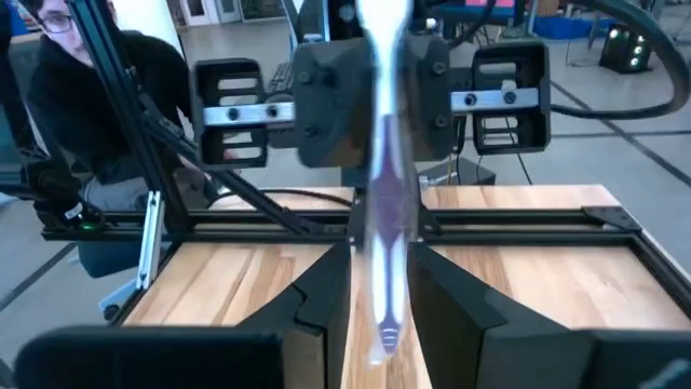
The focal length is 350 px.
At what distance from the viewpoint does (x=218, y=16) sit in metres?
4.824

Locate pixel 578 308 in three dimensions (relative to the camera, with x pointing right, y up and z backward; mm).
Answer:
(294, -143, -440)

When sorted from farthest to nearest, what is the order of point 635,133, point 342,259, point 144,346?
point 635,133
point 342,259
point 144,346

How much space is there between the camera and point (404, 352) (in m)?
0.410

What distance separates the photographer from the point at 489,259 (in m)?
0.526

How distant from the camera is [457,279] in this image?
0.078 meters

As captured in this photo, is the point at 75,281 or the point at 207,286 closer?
the point at 207,286

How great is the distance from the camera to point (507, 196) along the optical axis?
2.146 feet

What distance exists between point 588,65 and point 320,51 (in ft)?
17.568

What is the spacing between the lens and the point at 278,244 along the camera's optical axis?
0.596 m

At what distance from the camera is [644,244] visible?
50.2 cm

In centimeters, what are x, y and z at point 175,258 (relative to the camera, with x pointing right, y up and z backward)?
(-28.6, -10.7, -58.8)

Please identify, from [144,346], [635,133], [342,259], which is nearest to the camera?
[144,346]

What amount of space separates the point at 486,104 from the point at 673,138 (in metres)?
3.442

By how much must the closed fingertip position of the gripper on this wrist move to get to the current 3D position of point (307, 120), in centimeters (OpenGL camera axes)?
(-2.8, 5.3, -5.4)

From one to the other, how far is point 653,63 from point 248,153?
18.060 ft

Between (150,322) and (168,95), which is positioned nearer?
(150,322)

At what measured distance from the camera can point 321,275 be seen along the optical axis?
8.0 centimetres

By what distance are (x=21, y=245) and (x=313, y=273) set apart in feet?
8.966

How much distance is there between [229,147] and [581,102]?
402.2cm

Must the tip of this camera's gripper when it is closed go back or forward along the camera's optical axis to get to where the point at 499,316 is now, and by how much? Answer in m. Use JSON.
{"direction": "back", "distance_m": 0.047}

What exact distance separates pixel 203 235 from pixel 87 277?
1585mm

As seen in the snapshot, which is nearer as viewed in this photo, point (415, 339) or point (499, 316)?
point (499, 316)

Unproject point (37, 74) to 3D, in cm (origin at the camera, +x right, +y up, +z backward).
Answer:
(-79.6, 31.3, -89.9)

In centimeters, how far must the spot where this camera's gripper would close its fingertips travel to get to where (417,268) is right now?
1.9

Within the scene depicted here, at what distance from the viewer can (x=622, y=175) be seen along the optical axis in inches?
89.39

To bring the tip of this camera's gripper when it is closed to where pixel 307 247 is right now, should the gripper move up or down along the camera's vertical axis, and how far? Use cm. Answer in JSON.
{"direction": "down", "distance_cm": 6.9}
